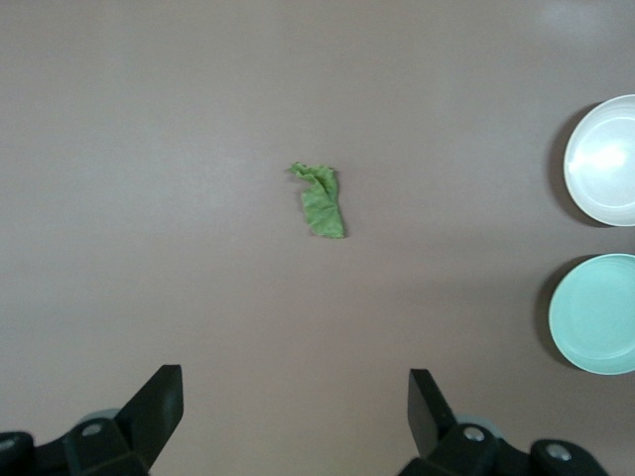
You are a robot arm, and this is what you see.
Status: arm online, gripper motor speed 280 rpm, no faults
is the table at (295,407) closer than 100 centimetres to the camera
Yes.

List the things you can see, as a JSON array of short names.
["green leaf", "white dish", "turquoise dish", "greyish-beige surface", "black gripper parts"]

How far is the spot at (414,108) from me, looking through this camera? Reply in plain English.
I'd estimate 60.4 centimetres.

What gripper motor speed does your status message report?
The reported gripper motor speed is 280 rpm.

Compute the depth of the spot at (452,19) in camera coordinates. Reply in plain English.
It's 59.0 centimetres away.

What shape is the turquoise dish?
The turquoise dish is round.

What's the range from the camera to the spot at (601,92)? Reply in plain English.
That's 59.5 centimetres.

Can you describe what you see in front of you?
I see a smooth, greyish-beige surface with a crinkled piece of green leaf lying near the middle. Two round dishes, one white and one pale turquoise, sit at the right edge, partly out of view. Black gripper parts show at the bottom of the picture.

